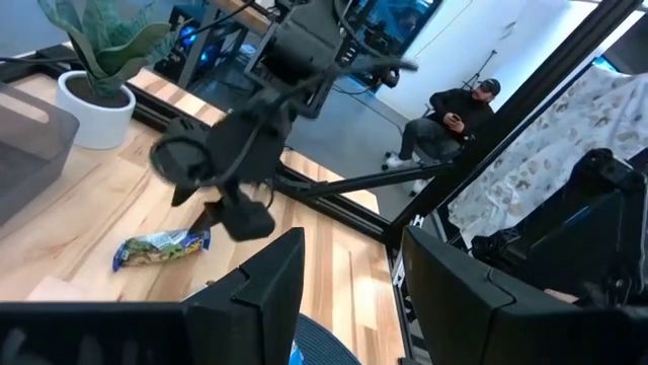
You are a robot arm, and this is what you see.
real distance the seated person at [446, 112] to the surface at [484, 319] (metres): 3.34
the surface at [484, 319]-the seated person at [446, 112] closer to camera: surface at [484, 319]
range to the surface at [326, 121] (metres): 3.43
the surface at [422, 91] camera range (metres): 4.31
the surface at [212, 84] camera distance (metres): 2.34
the surface at [467, 290] observed depth (metres): 0.07
the surface at [195, 90] camera range (metres): 2.17
distance from camera to the surface at [508, 211] (metres): 2.40
